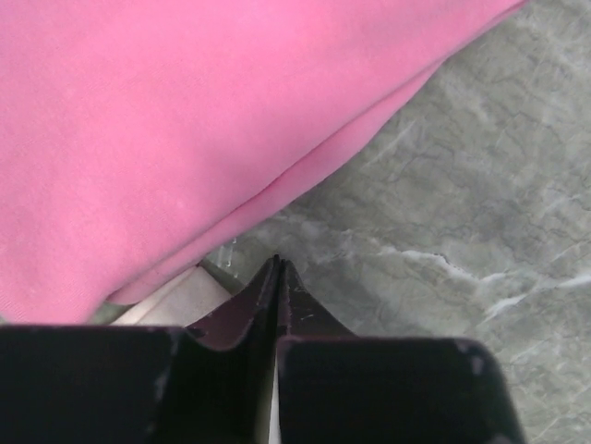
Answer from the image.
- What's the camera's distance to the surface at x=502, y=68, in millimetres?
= 147
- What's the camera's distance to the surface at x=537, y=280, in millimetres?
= 170
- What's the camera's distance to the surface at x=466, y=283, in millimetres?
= 166
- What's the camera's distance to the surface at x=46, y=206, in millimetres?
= 104
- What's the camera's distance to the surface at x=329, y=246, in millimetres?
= 154
